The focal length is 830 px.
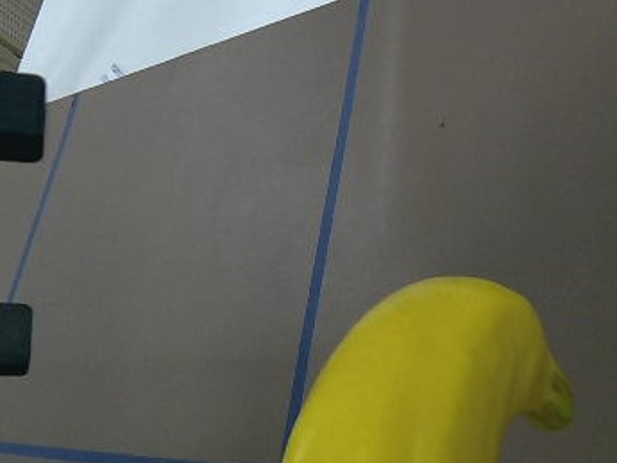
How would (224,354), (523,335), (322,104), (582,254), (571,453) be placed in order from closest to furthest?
(523,335)
(571,453)
(582,254)
(224,354)
(322,104)

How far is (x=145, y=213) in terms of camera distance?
0.759 meters

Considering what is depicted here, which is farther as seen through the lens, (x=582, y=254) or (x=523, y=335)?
(x=582, y=254)

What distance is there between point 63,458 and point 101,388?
6.5 cm

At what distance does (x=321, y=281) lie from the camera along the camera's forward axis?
591mm

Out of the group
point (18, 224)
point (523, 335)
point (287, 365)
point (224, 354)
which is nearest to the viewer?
point (523, 335)

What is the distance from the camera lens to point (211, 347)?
632 mm

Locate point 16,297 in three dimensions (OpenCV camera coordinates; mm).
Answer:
(-300, 68, 841)

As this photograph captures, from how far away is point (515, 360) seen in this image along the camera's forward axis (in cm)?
15.1

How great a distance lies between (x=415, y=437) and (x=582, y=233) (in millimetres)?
383

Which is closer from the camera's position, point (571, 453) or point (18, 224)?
point (571, 453)

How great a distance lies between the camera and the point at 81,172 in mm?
861

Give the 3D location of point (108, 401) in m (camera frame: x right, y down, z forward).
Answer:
(-0.167, 0.141, 0.681)

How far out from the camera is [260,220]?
2.155ft

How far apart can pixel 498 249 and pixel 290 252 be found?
16.9 centimetres

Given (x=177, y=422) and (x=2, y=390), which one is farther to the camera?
(x=2, y=390)

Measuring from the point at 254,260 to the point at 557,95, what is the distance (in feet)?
0.832

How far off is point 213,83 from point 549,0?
1.081ft

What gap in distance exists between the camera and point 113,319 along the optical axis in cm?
72.4

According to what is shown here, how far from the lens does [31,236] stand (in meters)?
0.873

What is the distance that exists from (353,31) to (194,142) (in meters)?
0.181

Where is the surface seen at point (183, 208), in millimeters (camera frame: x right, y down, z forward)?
(-111, -21, 727)

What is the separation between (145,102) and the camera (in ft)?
2.753
